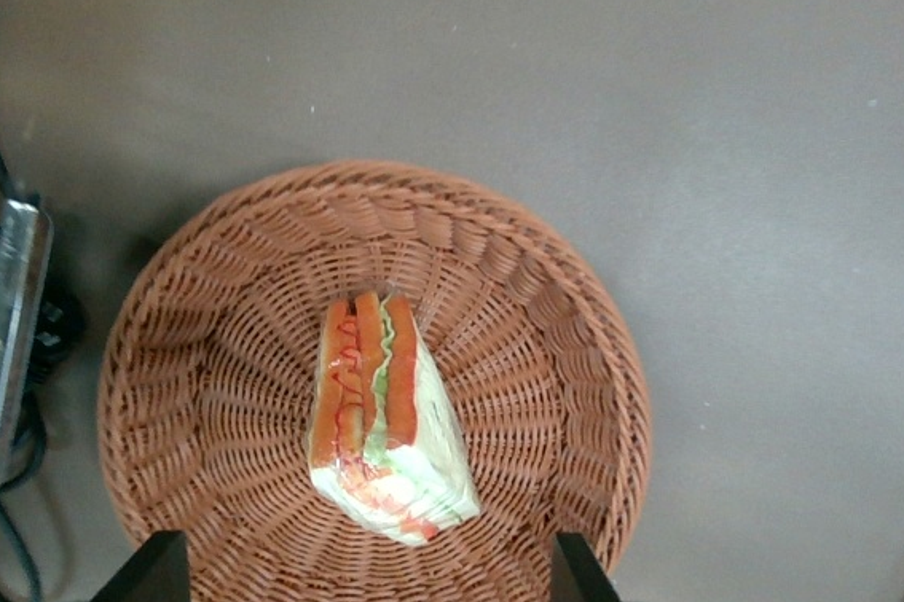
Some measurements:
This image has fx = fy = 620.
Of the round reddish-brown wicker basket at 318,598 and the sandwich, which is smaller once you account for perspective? The sandwich.
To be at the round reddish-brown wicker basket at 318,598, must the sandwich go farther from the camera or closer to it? Farther.
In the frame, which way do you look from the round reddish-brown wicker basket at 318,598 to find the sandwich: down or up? Up.
